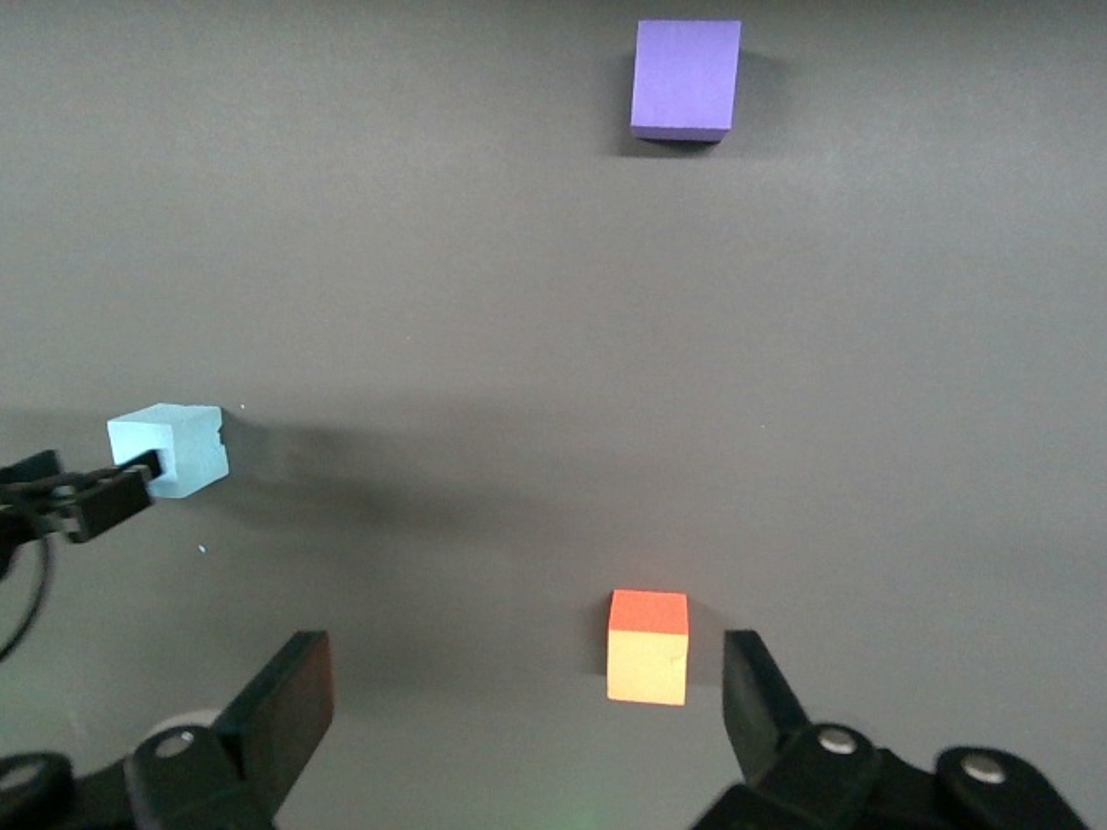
- Could you tell me how far apart the purple block seen at 687,78 and the blue block seen at 168,450 really are?
- 46.6 centimeters
- Distance of the blue block seen at 168,450 from the lens?
- 52.5 centimeters
- From this vantage point, how far off is the purple block seen at 687,78?
- 40.0 centimeters
- For a two-finger grasp, how wide is the orange block seen at 649,647?
- 6.2 centimeters
